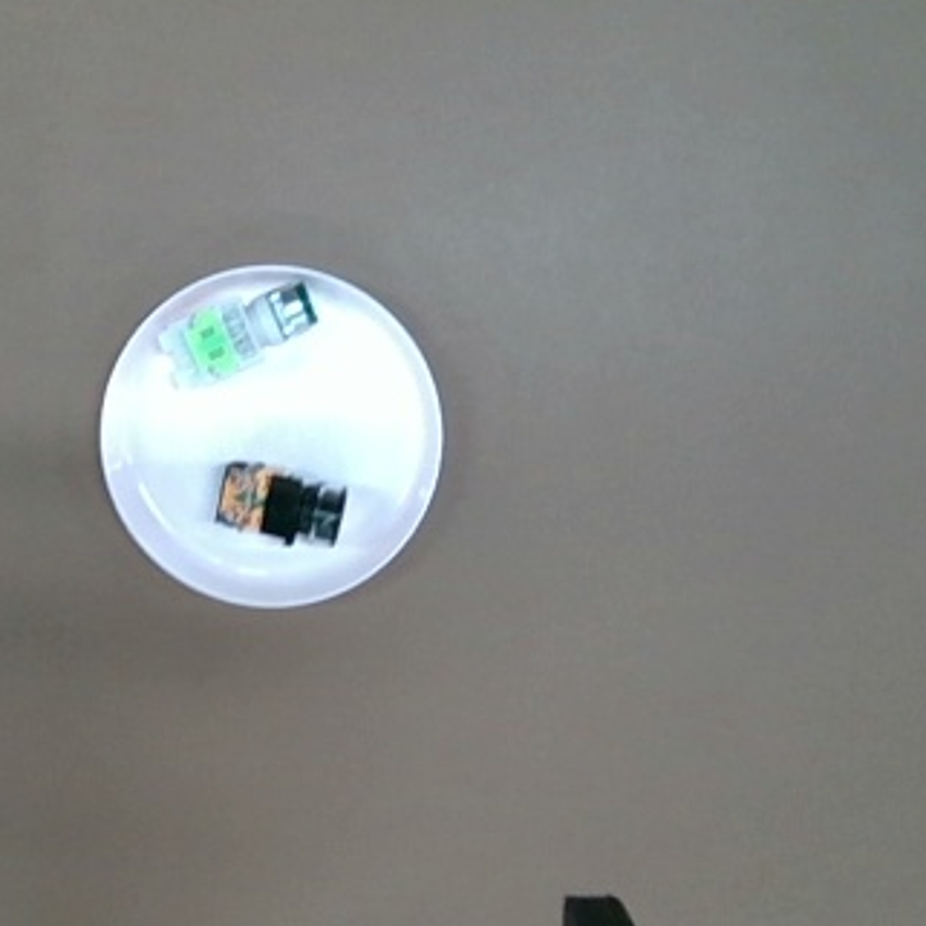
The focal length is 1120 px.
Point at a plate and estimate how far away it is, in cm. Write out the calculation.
Location: (336, 408)
Edges: (271, 266), (271, 607)
Span in the image = 607 − 266 = 341 px
Actual span ≈ 18.5 cm
Distance = focal length × actual span / span in the image = 1120 × 18.5 / 341 = 60.8 cm
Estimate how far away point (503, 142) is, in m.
0.592
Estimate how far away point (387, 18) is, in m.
0.584
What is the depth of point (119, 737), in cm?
65.3
